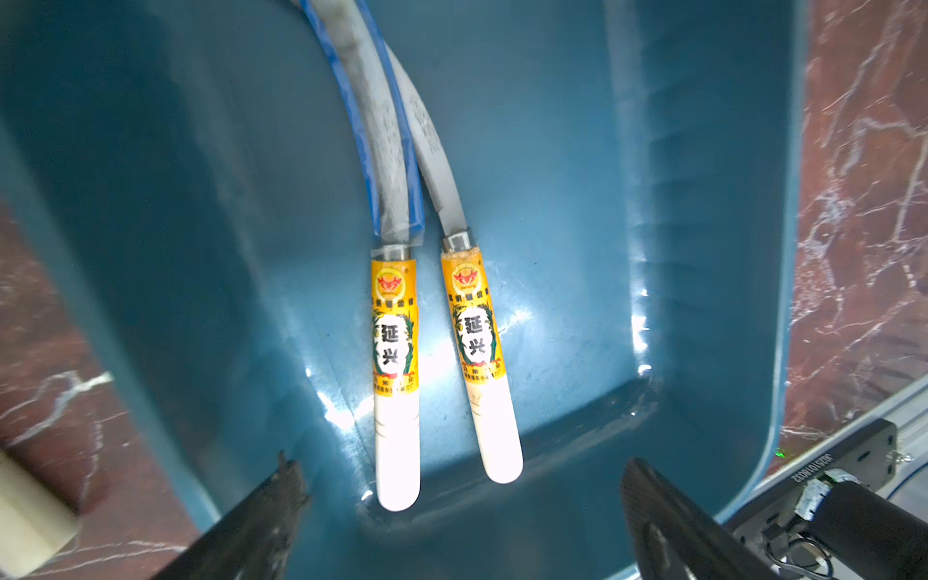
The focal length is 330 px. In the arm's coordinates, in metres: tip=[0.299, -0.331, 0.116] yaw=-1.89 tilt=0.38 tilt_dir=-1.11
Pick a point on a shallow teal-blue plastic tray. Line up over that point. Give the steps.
Shallow teal-blue plastic tray: at (616, 115)
Spot straight below the gripper: (419, 353)
Offset right in the picture ≈ 0.114 m
Offset up in the picture ≈ 0.120 m
Picture right, in the arm's axes = (cos(yaw), sin(yaw)) = (cos(-1.89), sin(-1.89)) = (-0.314, -0.949)
Picture up, in the arm's axes = (-sin(yaw), cos(yaw)) = (0.949, -0.314)
Move = offset right · picture right + offset up · picture up = 0.114 · (-0.314, -0.949) + 0.120 · (0.949, -0.314) = (0.078, -0.146) m
Goal = tip + move = (0.299, -0.331) + (0.078, -0.146) = (0.377, -0.477) m
Length of the move = √(0.078² + (-0.146)²) = 0.166 m
Lined up before moving (within 0.02 m)? 0.166 ≥ 0.02, so no
